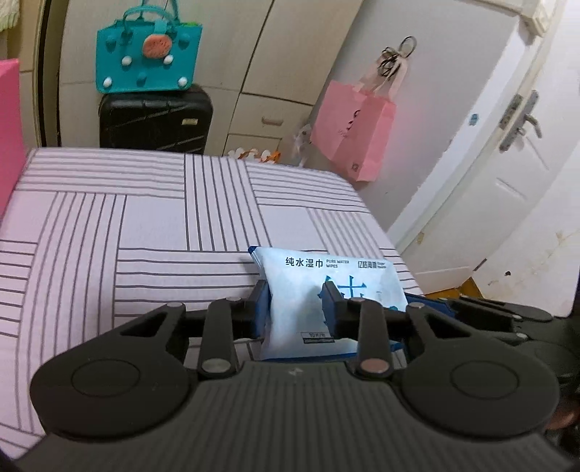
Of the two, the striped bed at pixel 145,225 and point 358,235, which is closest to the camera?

the striped bed at pixel 145,225

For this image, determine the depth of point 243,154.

approx. 1.133 metres

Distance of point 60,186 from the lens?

approx. 0.177 metres

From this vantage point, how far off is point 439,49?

approx. 0.572 metres

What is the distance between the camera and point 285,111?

approx. 1.085 metres

